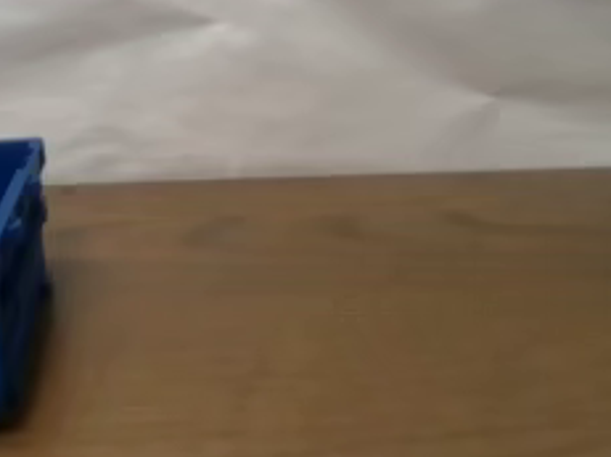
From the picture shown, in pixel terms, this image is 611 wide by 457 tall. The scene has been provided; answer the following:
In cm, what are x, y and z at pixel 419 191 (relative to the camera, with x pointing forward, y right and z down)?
(61.2, 7.4, -2.4)

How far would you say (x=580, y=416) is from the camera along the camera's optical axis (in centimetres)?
39.8

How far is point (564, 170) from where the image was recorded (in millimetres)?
647

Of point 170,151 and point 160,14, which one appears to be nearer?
point 160,14

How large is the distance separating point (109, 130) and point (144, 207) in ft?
0.196

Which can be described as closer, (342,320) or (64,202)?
(342,320)

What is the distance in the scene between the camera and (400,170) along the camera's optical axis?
2.064ft

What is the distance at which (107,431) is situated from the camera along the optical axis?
1.213 feet

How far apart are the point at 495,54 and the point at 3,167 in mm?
327

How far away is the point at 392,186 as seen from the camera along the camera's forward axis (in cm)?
62.1

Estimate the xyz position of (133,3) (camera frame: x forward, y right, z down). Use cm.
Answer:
(55.2, -11.0, -14.3)

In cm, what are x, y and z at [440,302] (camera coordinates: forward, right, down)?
(48.0, 7.0, 4.0)

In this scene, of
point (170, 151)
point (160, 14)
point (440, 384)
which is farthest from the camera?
point (170, 151)

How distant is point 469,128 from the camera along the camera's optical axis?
0.621 m

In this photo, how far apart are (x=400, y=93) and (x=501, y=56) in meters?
0.067

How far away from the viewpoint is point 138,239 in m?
0.537

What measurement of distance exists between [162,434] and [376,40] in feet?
1.044

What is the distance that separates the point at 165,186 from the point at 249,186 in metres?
0.059

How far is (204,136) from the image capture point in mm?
599

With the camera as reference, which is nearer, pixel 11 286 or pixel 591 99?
pixel 11 286

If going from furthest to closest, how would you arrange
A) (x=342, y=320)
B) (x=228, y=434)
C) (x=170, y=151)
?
(x=170, y=151)
(x=342, y=320)
(x=228, y=434)

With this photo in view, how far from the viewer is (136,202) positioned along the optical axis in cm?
58.6

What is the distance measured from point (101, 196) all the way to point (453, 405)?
0.301m
